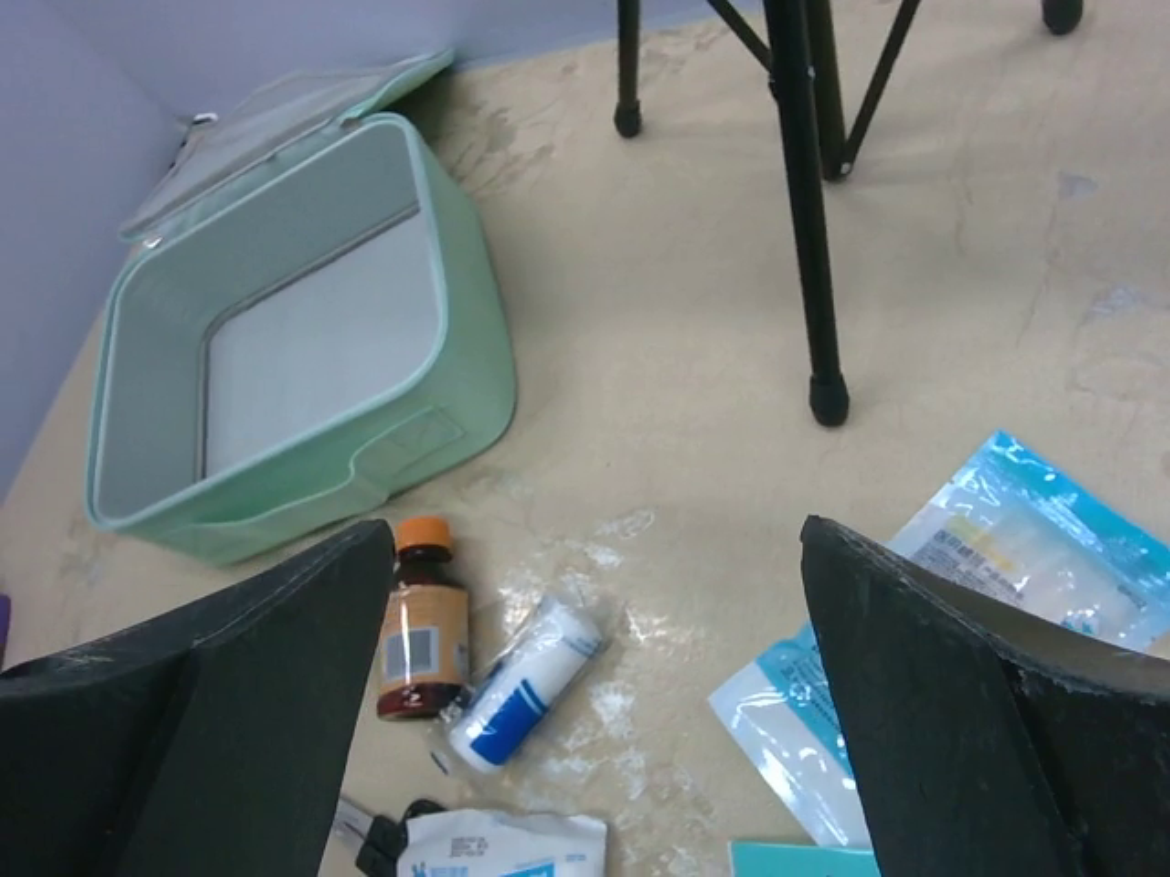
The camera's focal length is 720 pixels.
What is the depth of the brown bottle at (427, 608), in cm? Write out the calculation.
Physical size ≈ 10.1 cm
Opposite edges: (421, 719), (433, 516)
Apparent size = sqrt((433 - 421)^2 + (719 - 516)^2) = 203 px
Distance = focal length * physical size / apparent size = 720 * 10.1 / 203 = 35.8 cm
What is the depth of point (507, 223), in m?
0.492
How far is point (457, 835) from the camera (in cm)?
32.3
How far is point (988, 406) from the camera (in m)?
0.325
